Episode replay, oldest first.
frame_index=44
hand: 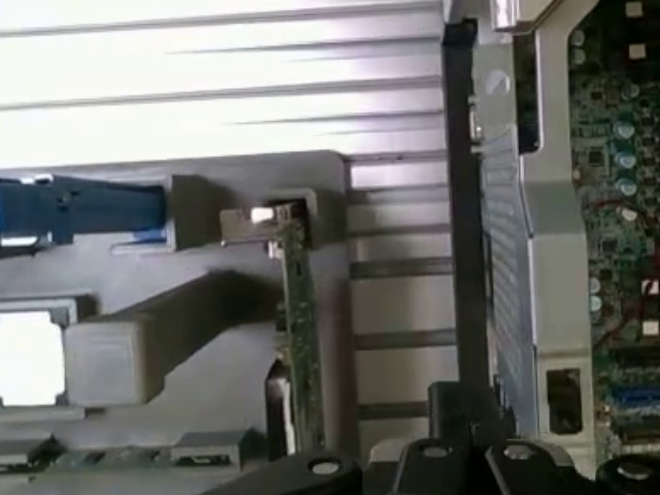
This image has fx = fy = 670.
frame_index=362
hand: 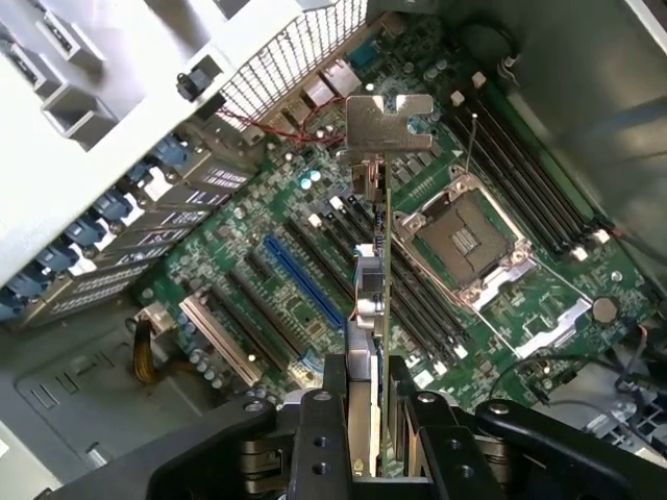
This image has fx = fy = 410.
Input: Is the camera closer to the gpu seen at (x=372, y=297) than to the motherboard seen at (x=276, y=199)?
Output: yep
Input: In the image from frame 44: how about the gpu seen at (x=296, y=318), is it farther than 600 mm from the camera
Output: nope
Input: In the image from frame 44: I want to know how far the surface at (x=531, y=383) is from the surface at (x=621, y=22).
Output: Best guess: 209 mm.
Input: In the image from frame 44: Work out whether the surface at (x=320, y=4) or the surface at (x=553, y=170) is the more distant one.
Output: I think the surface at (x=320, y=4).
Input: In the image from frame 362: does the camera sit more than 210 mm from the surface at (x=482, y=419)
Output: nope
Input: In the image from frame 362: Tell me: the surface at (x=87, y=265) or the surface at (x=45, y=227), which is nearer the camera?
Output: The surface at (x=45, y=227) is closest.
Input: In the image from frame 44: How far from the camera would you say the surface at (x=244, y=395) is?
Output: Looks like 376 mm.
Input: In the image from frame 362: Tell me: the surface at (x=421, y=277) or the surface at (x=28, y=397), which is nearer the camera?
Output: Closer: the surface at (x=28, y=397)
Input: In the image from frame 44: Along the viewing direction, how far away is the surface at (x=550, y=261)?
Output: It's 188 mm away.
